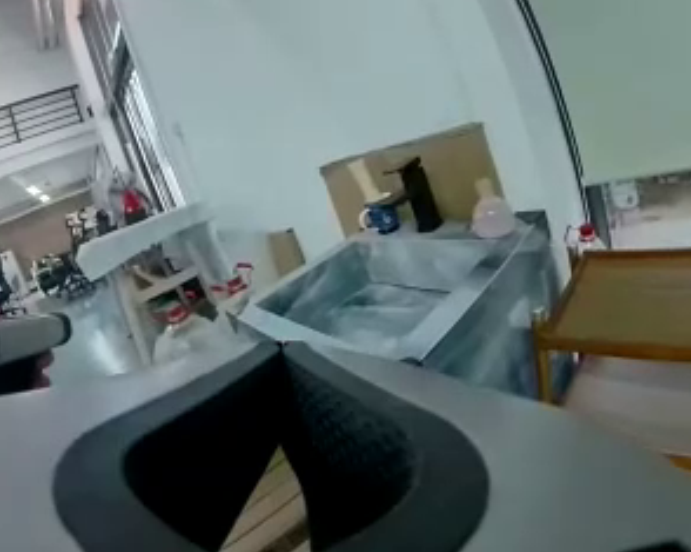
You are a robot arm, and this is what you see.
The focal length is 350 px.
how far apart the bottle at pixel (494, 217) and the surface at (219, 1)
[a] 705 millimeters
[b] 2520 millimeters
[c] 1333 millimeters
c

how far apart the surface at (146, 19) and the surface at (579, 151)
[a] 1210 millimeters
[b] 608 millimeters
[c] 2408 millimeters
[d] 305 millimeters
c

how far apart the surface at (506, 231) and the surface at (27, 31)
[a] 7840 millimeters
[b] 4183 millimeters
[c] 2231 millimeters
a

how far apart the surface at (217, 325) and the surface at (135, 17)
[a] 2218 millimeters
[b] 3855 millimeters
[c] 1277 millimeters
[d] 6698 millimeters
a

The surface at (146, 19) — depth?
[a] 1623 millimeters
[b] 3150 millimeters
a

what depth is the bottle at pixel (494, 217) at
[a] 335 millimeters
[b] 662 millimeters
b

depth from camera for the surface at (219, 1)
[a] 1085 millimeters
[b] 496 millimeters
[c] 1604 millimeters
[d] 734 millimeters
a

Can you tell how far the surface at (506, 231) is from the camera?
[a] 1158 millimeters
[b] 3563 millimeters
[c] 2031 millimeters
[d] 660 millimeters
d

